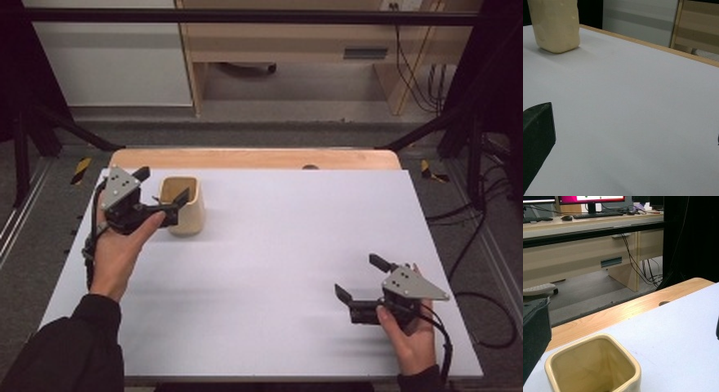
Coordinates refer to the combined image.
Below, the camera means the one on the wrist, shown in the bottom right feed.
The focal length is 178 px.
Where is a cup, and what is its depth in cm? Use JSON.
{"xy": [592, 367], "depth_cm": 23.2}
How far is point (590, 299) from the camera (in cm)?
179.2
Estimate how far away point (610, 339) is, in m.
0.214
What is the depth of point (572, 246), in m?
1.367
